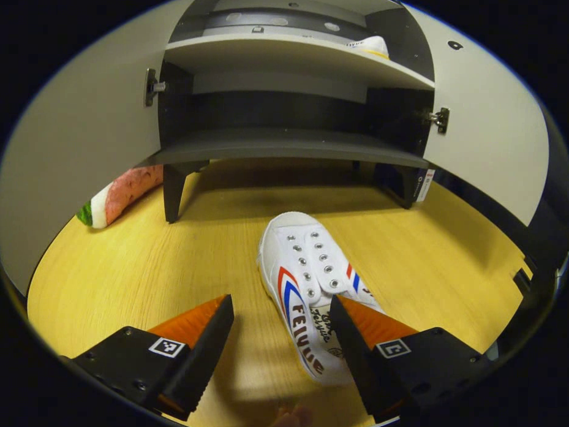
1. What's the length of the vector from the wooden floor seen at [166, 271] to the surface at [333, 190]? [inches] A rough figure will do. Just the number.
14
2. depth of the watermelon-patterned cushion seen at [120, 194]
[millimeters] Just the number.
262
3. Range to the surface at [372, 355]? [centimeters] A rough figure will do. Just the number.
6
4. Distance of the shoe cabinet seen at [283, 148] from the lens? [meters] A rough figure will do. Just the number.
0.23
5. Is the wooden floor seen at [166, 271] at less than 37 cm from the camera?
yes
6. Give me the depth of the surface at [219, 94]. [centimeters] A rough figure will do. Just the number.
37
